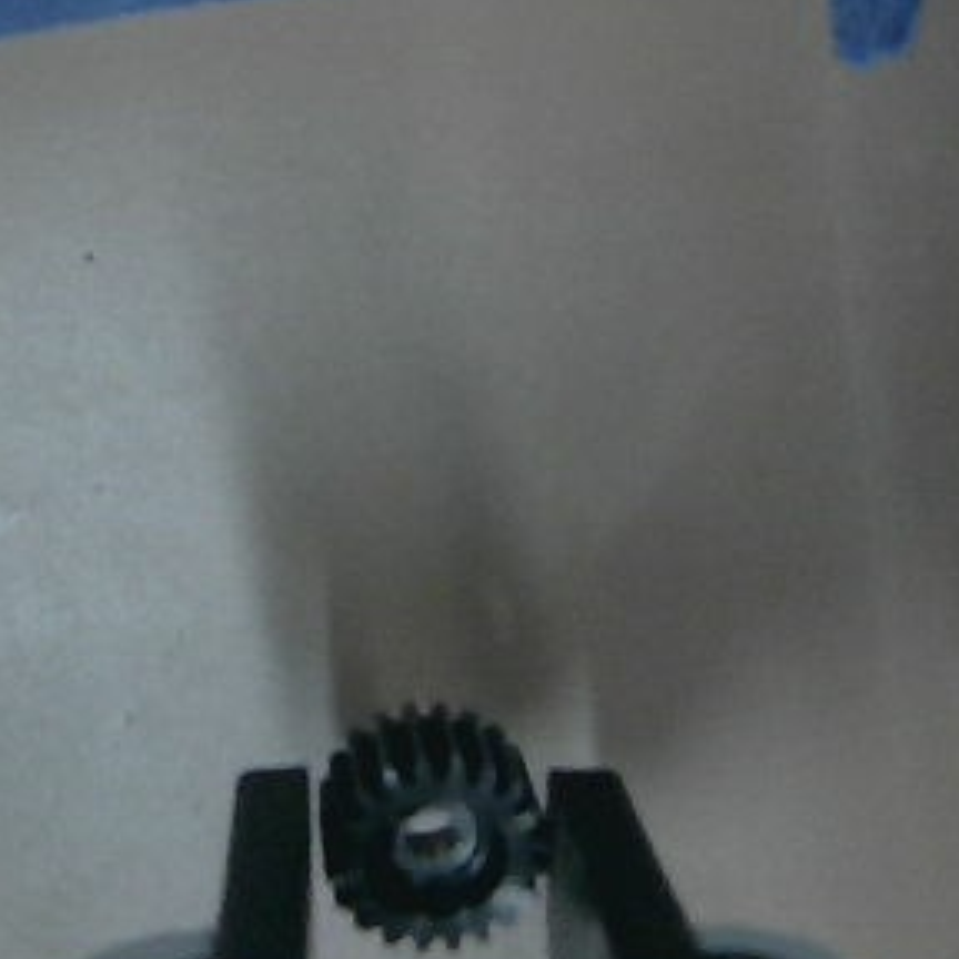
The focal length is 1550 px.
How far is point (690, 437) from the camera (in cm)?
17.2
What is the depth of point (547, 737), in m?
0.176
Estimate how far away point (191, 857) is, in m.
0.181
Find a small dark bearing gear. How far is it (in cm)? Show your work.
Pixel: (427, 800)
Opposite edges: (391, 716), (464, 934)
Size in the image = sqrt((464 - 391)^2 + (934 - 716)^2) = 230 px
Actual size: about 2.1 cm
Distance from the camera = focal length * actual size / size in the image = 1550 * 2.1 / 230 = 14.2 cm
